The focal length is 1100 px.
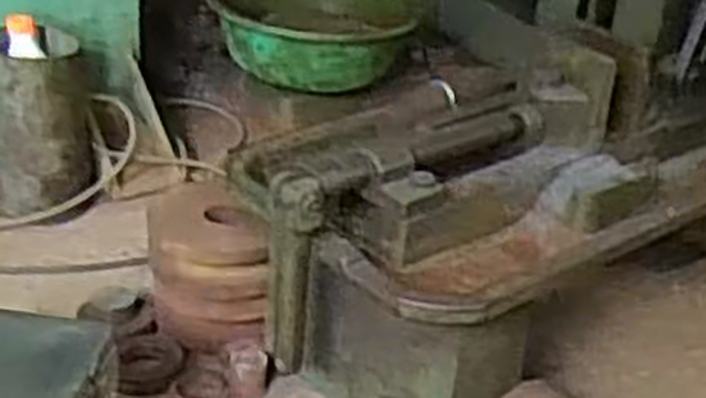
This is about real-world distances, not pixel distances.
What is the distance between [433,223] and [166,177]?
661 mm

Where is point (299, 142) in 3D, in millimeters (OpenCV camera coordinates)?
(-53, -57, 1145)

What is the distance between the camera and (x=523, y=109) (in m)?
1.12

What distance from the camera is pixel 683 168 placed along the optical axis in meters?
1.26

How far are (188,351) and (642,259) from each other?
65.6 cm

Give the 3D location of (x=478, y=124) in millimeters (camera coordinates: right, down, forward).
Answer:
(127, -75, 1110)

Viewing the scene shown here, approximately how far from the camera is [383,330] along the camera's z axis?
1048 mm

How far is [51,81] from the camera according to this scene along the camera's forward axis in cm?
142.9

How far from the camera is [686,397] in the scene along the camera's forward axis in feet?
4.19

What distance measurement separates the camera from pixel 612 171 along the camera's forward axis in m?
1.09

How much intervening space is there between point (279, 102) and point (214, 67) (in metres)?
0.22

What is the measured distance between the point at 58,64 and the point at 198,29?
567mm

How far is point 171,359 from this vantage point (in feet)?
4.11

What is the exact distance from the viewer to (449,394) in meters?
1.00

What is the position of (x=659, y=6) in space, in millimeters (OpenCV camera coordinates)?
(352, -221, 1249)

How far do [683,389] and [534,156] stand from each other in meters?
0.39

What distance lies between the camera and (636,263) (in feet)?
5.04
